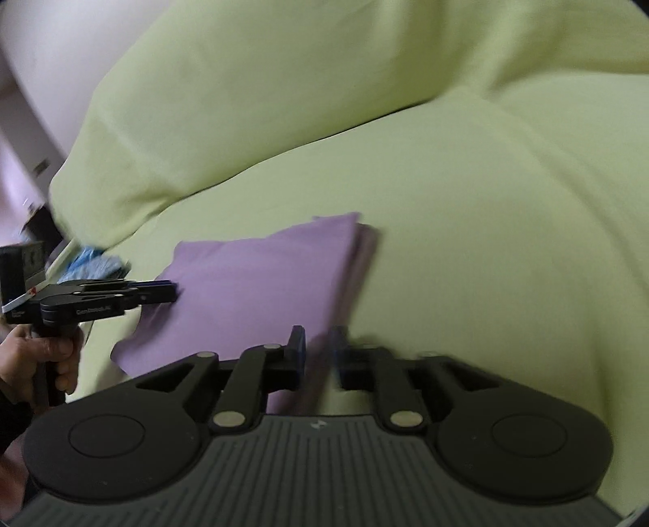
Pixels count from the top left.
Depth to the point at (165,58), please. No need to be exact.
0.44m

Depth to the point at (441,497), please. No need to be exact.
0.03m

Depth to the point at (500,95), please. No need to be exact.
0.32m

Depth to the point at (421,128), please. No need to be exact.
0.34m

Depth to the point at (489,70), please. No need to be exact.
0.32m

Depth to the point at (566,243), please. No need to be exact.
0.14m

